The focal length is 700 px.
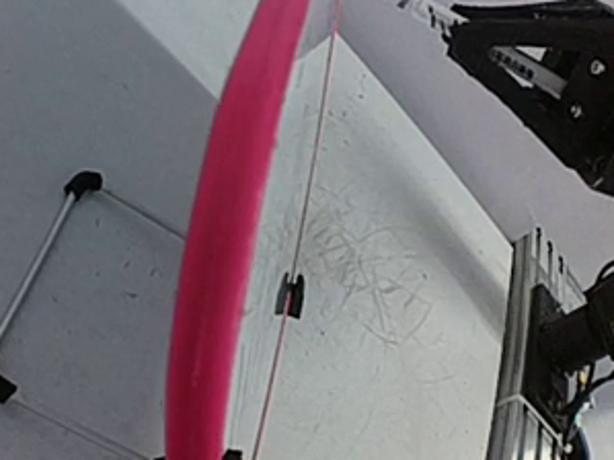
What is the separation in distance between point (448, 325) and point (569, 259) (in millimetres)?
336

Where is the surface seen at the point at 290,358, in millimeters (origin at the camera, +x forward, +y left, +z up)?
(466, 10, -86)

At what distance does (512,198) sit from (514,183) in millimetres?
20

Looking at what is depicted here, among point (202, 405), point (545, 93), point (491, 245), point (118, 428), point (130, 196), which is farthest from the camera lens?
point (491, 245)

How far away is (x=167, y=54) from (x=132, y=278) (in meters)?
0.213

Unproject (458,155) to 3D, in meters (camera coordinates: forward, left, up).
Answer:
(0.867, -0.192, 0.091)

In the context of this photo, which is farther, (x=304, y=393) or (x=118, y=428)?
(x=304, y=393)

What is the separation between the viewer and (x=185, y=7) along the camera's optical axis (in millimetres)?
583

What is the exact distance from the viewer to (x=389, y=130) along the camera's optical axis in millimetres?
758

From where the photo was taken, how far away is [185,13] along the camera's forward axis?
1.898 ft

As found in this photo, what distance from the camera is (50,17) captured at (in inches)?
17.71

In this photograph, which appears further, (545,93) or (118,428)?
(118,428)

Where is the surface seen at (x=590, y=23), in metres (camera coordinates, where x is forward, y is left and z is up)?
(0.276, -0.124, 0.084)

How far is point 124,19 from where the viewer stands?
1.673ft

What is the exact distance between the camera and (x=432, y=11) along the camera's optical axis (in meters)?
0.281

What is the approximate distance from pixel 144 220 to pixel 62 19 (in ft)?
0.533

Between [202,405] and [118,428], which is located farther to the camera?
[118,428]

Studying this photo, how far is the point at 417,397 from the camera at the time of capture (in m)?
0.554

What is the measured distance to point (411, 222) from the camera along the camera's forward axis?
2.266 feet

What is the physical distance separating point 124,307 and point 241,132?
333 millimetres

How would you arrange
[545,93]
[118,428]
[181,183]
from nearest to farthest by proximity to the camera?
[545,93] → [118,428] → [181,183]

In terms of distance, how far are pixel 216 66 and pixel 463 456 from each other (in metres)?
0.388

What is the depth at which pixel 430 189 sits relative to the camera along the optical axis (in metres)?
0.767
